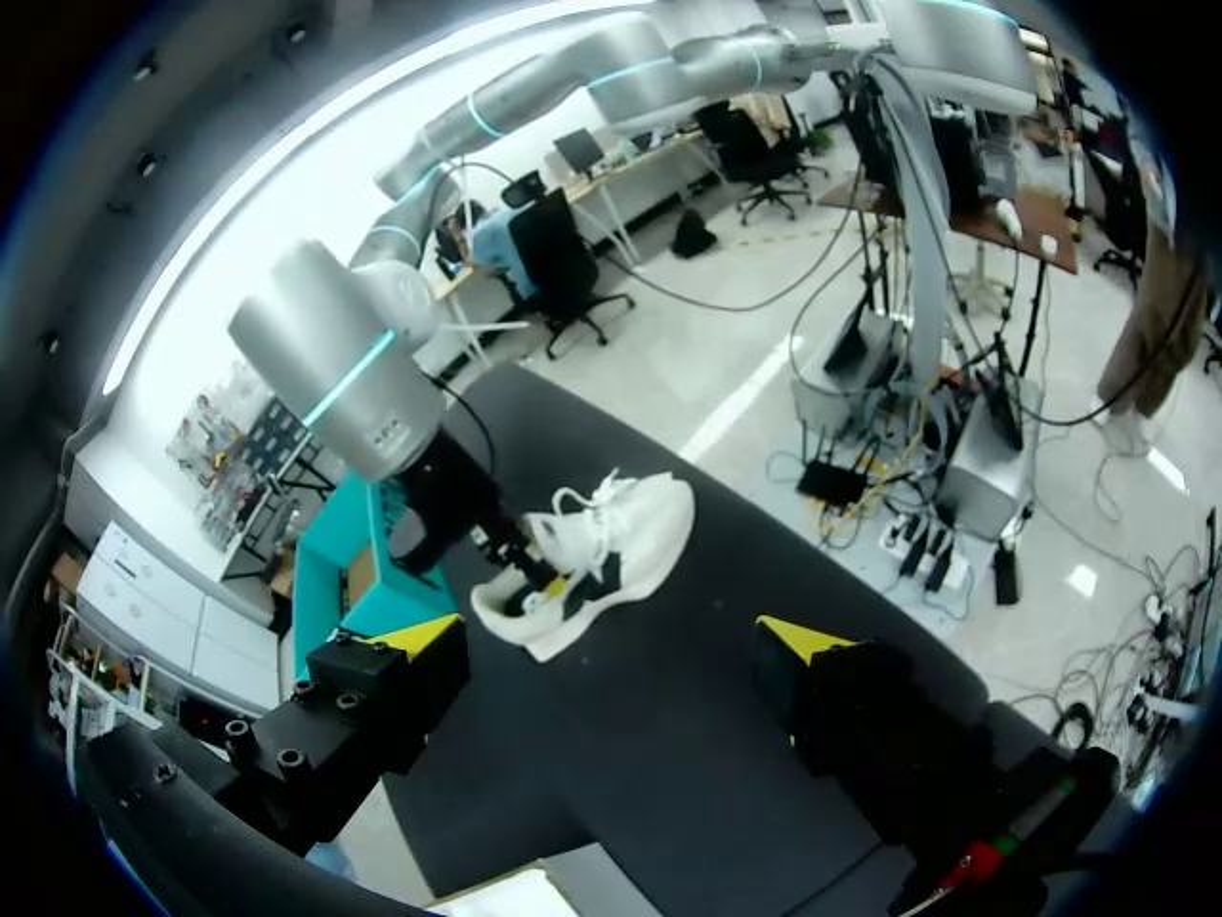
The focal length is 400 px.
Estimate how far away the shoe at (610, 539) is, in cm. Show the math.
Actual size ≈ 27.8 cm
Edge pixels: (481, 622), (690, 488)
Size in pixels = √((690 - 481)² + (622 - 488)²) = 248 px
Distance from the camera = focal length × actual size / size in pixels = 400 × 27.8 / 248 = 44.8 cm
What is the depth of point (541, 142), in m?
2.55
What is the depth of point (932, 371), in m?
0.78
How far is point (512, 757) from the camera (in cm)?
39.0
